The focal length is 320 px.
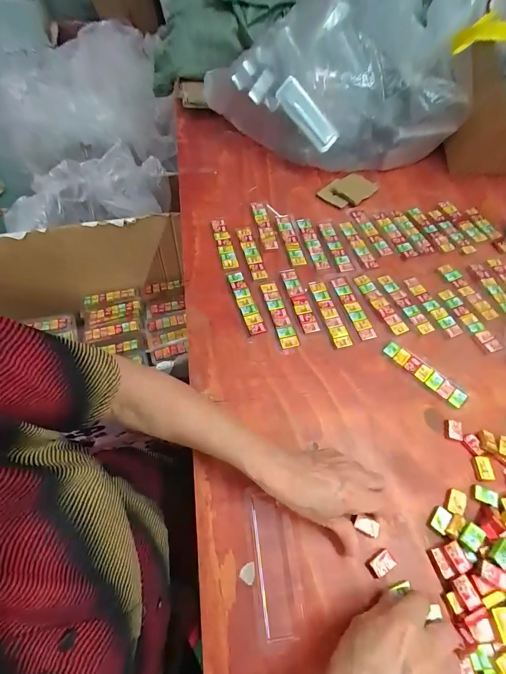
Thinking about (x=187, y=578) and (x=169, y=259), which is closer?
(x=187, y=578)

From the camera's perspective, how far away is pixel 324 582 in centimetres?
32.6

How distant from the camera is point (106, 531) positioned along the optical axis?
0.917 ft

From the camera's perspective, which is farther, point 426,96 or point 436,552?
point 426,96

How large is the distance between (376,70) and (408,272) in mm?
378

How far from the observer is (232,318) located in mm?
490

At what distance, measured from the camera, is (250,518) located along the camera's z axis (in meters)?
0.352

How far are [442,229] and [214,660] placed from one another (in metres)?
0.706

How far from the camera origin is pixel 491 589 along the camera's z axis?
0.317 metres

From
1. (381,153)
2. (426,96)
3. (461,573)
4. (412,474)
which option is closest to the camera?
(461,573)

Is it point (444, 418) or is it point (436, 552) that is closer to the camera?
point (436, 552)

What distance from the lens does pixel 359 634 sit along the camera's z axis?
0.837 ft

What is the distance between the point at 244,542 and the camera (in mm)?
339

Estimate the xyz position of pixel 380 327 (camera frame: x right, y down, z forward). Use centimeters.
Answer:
(19.3, -1.4, 48.8)

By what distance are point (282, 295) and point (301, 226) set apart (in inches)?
6.51

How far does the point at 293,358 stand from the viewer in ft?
1.487

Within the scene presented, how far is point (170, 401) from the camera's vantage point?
33.5 cm

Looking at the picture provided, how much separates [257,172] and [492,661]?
2.698 ft

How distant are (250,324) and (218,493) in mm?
227

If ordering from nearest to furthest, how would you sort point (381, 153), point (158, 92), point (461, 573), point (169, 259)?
1. point (461, 573)
2. point (381, 153)
3. point (169, 259)
4. point (158, 92)

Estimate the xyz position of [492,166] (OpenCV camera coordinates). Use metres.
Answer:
(0.526, -0.375, 0.708)

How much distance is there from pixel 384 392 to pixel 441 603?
22.3 centimetres

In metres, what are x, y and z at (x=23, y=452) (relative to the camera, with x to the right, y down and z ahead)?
(-0.178, 0.090, 0.250)
